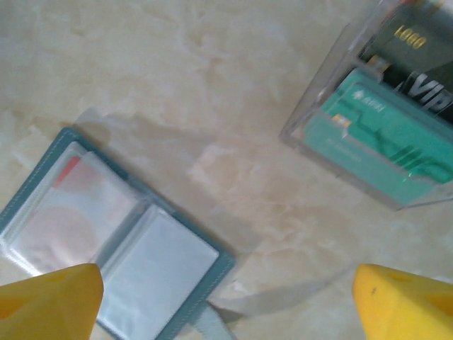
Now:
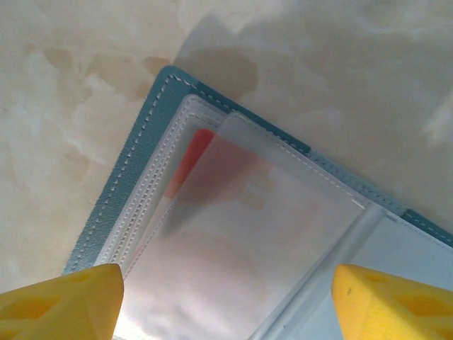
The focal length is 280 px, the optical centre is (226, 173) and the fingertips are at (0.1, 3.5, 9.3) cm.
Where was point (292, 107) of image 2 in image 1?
[125, 153]
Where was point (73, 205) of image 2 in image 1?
[9, 187]
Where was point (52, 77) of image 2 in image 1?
[13, 123]
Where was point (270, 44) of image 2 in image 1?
[118, 123]
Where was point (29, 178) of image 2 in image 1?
out of view
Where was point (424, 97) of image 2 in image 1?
[187, 157]
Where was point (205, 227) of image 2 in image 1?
[69, 204]
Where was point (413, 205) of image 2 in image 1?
[182, 211]
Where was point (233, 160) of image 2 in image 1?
[86, 173]
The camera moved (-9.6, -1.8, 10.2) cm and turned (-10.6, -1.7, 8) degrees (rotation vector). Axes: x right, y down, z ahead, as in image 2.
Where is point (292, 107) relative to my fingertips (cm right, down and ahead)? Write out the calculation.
In image 1: (125, 153)
Lens distortion: small
Corrected for the turn = (125, 153) rotated by (10.6, 1.7, -8) degrees = (126, 114)
Parallax in x = 126 - 292 = -166 px
Pixels from centre = 126 - 226 = -100 px
Depth = (focal length · move right - pixels from centre · move ahead) / parallax = (280 · (-9.6) - (-100) · 10.2) / (-166) = (-2688 - (-1020)) / (-166) = -1668 / (-166) = 10.0 cm
Right of the camera = (x - centre x) · depth / focal length = (292 - 226) · 10.0 / 280 = 2.4 cm
Down from the camera = (y - centre y) · depth / focal length = (107 - 173) · 10.0 / 280 = -2.4 cm
From the fingertips = (right, down, depth) - fingertips = (2.4, -2.4, 10.0) - (0.1, 3.5, 9.3) = (2.3, -5.9, 0.7) cm
Is that point where the fingertips would close? no
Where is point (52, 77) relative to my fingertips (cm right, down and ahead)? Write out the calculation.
In image 1: (13, 123)
Lens distortion: too large to triangulate
Estimated depth ≈ 10.1 cm
Right of the camera = (x - centre x) · depth / focal length = (52 - 226) · 10.1 / 280 = -6.3 cm
Down from the camera = (y - centre y) · depth / focal length = (77 - 173) · 10.1 / 280 = -3.5 cm
From the fingertips = (right, down, depth) - fingertips = (-6.3, -3.5, 10.1) - (0.1, 3.5, 9.3) = (-6.4, -7.0, 0.8) cm
Is that point where the fingertips would close? no
